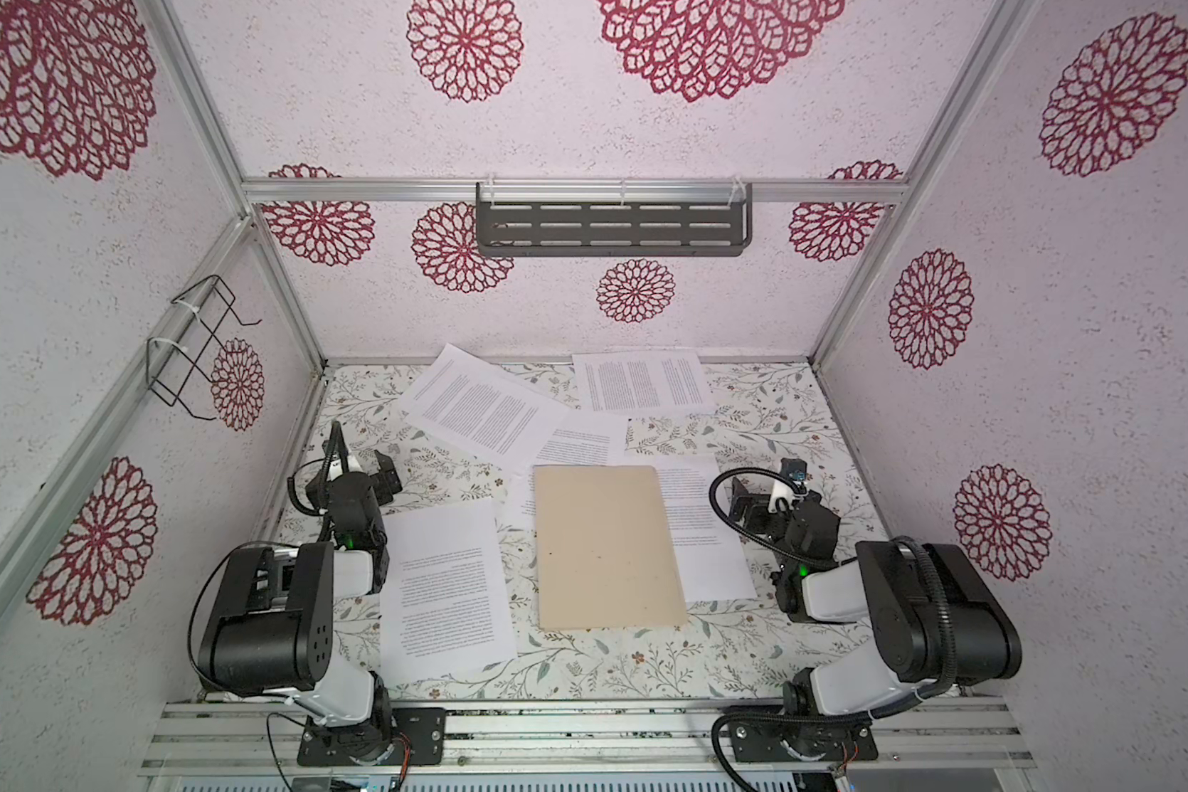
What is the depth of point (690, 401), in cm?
116.7
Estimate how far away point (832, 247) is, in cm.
106.7
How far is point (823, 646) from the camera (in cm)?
83.6
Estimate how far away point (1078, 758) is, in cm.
68.4
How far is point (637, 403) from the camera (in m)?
1.17
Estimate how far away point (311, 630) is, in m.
0.46
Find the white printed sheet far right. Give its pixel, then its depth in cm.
(661, 384), 119.4 cm
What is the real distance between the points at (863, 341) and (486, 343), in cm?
83.1
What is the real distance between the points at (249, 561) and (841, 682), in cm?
65.0
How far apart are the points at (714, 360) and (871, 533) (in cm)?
48.8
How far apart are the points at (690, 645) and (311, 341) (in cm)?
100.1
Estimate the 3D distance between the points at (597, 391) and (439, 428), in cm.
35.6
